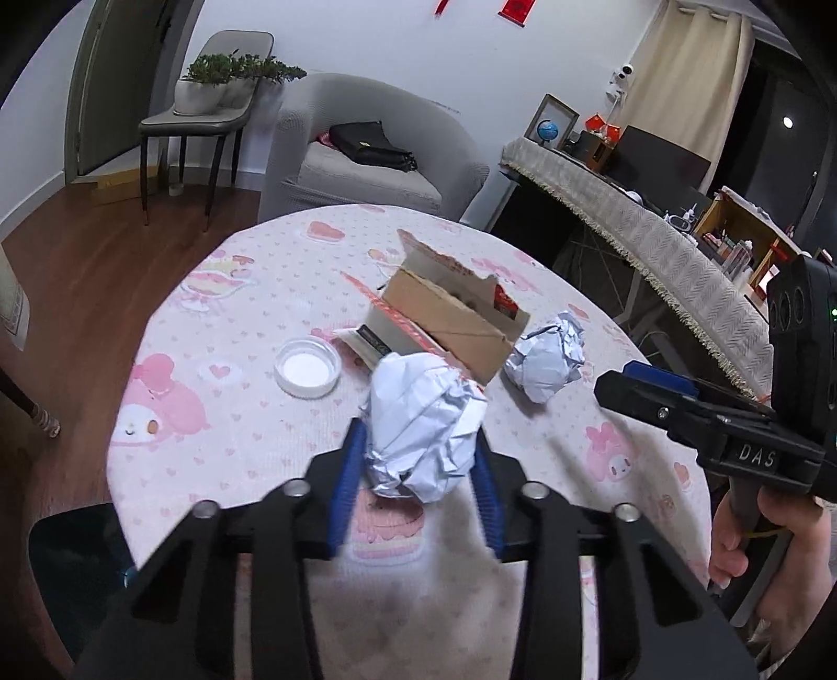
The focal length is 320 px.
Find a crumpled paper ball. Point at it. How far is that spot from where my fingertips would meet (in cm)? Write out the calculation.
Where the fingertips would meet: at (414, 430), depth: about 13.1 cm
Crumpled paper ball: at (425, 424), depth: about 10.1 cm
Forward = object depth - fingertip depth = 10.1 - 13.1 = -3.0 cm
Right of the fingertips: about 0.3 cm
Down from the fingertips: about -1.0 cm
Straight-line distance = sqrt(forward^2 + right^2 + down^2) = sqrt((-3.0)^2 + 0.3^2 + (-1.0)^2) = 3.2 cm
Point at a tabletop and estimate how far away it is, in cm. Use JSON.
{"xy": [235, 418], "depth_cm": 11.5}
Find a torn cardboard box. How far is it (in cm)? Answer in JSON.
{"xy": [450, 318], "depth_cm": 12.9}
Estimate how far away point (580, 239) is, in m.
1.50
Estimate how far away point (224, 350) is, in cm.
13.4
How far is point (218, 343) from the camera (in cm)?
13.5
